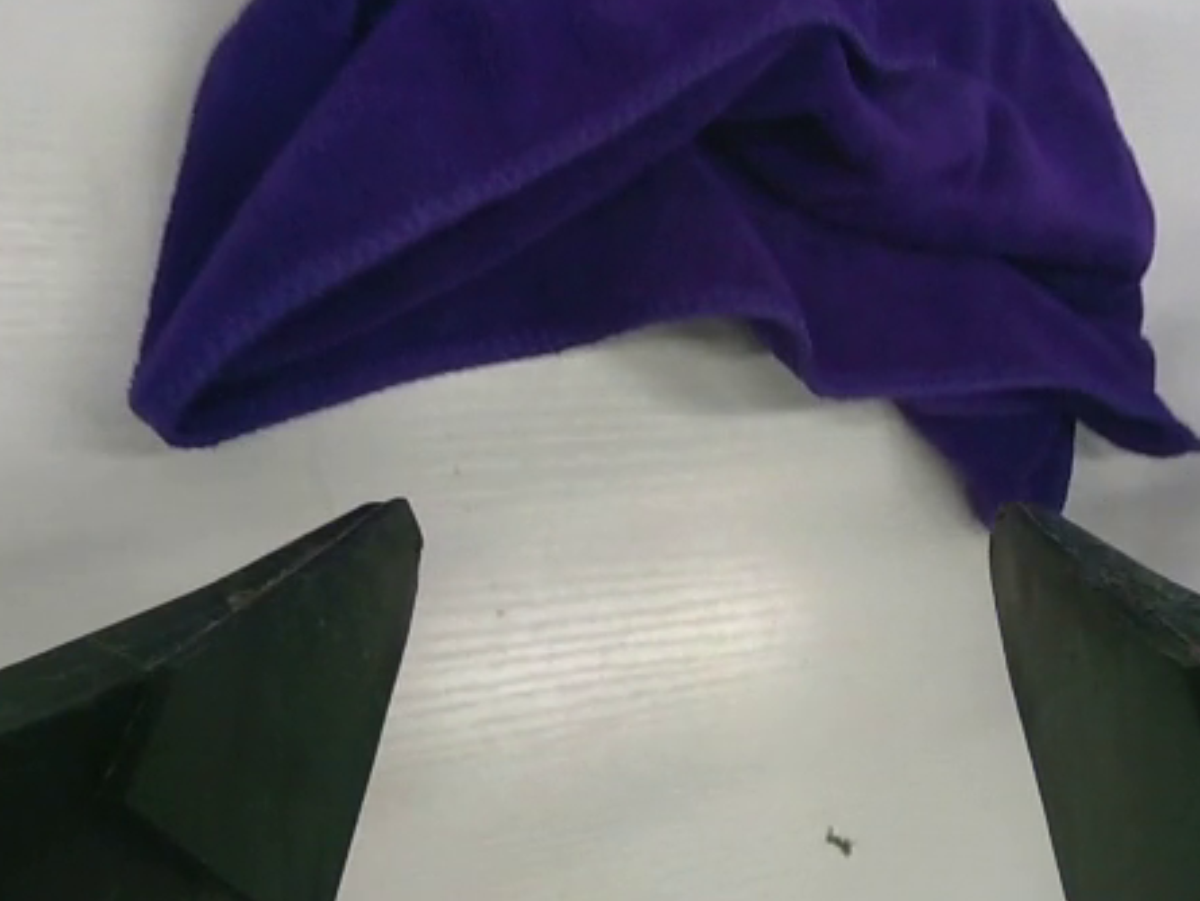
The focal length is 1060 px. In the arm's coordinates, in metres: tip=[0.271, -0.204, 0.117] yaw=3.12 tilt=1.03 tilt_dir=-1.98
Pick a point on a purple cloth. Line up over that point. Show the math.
Purple cloth: pixel (637, 36)
Spot straight below the gripper: (460, 491)
Error right in the picture ≈ 0.022 m
Error up in the picture ≈ 0.095 m
Picture right, in the arm's axes = (cos(yaw), sin(yaw)) = (cos(3.12), sin(3.12)) = (-1.000, 0.022)
Picture up, in the arm's axes = (-sin(yaw), cos(yaw)) = (-0.022, -1.000)
Move = error right × picture right + error up × picture up = 0.022 × (-1.000, 0.022) + 0.095 × (-0.022, -1.000) = (-0.024, -0.095) m
Goal = tip + move = (0.271, -0.204) + (-0.024, -0.095) = (0.247, -0.299) m
Distance to move = √((-0.024)² + (-0.095)²) = 0.098 m
Already lined up (within 0.02 m)? 0.098 ≥ 0.02, so no
